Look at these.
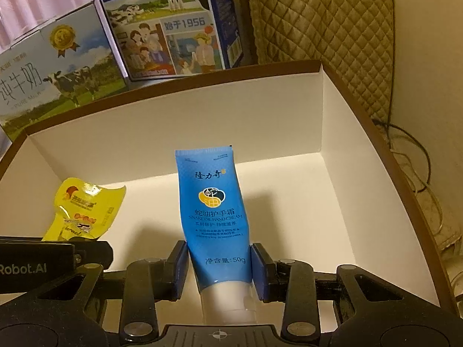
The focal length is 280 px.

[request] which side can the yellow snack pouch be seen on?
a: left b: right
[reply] a
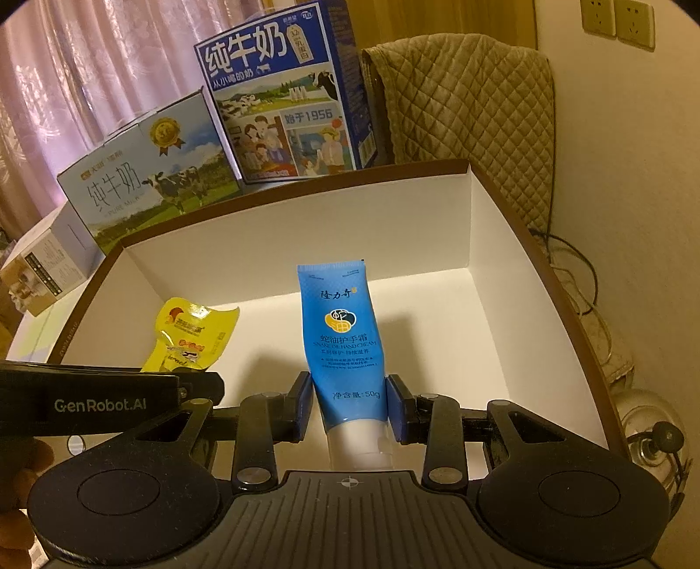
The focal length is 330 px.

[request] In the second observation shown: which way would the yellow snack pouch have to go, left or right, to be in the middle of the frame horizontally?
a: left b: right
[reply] b
